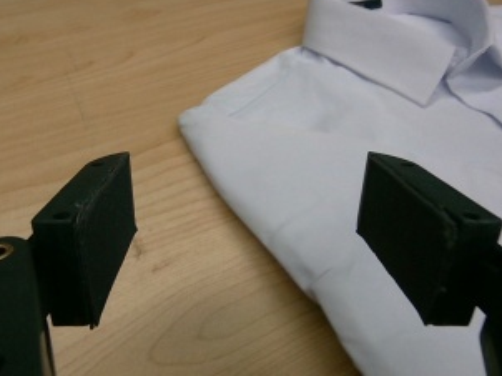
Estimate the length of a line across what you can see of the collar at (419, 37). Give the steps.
True size ≈ 12.1 cm
Endpoints: (329, 57), (488, 23)
Size in pixels = sqrt((488 - 329)^2 + (57 - 23)^2) = 163 px
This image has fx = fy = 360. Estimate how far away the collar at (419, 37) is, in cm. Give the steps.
Depth = focal length * true size / size in pixels = 360 * 12.1 / 163 = 26.7 cm
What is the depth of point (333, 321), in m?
0.15
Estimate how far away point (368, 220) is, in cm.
10.2
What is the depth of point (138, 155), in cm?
21.9
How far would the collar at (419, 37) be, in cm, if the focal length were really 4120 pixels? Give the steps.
Depth = focal length * true size / size in pixels = 4120 * 12.1 / 163 = 305.8 cm
